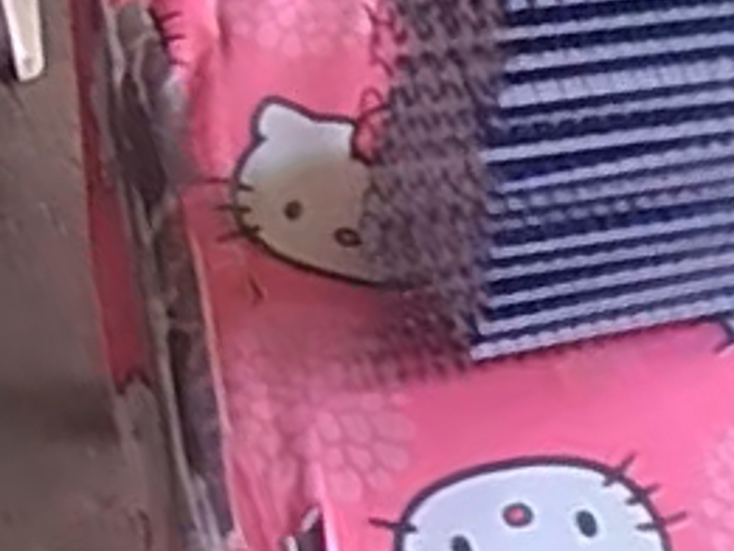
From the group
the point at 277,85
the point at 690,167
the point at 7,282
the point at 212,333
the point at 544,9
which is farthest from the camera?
the point at 7,282

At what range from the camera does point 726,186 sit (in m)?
0.46

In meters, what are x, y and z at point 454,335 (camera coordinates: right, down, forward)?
(0.026, 0.018, 0.481)

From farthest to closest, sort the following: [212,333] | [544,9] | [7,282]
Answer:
1. [7,282]
2. [212,333]
3. [544,9]

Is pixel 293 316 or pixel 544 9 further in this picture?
pixel 293 316

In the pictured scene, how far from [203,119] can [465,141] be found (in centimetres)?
14.5

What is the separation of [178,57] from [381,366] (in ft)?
0.47

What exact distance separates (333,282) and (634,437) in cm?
10.4

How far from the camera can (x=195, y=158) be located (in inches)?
20.63

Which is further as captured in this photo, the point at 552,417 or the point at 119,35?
the point at 119,35

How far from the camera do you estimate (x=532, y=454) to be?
482 mm

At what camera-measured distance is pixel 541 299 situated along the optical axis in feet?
1.58

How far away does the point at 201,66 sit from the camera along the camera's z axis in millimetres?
549

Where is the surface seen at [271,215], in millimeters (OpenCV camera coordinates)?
(-31, -20, 517)

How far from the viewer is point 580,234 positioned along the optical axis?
460 millimetres

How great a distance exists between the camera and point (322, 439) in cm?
47.3

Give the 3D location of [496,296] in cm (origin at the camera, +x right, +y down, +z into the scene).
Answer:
(3.8, 0.6, 47.5)

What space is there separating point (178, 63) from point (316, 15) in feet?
0.19

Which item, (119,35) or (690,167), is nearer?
(690,167)

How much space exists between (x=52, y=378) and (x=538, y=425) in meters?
0.99

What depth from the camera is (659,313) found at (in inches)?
19.78

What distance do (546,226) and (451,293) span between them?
0.04m

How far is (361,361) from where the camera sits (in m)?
0.49
